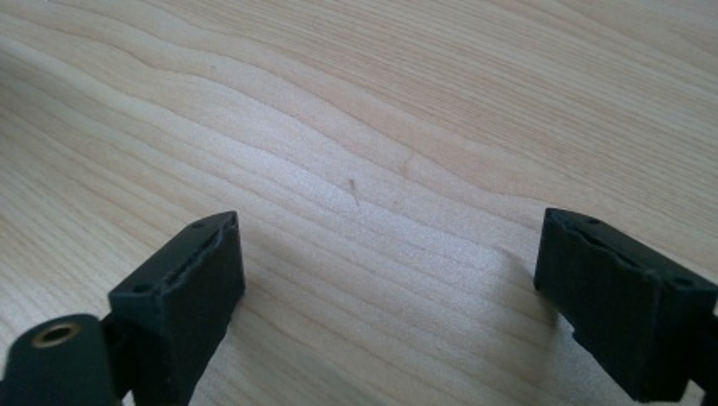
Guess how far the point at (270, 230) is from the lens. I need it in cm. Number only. 10.9
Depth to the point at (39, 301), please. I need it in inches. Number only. 3.9
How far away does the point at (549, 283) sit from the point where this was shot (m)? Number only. 0.085
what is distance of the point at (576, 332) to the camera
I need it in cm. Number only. 7.8
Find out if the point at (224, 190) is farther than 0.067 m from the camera Yes.
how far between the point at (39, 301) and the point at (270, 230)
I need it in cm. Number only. 6.3
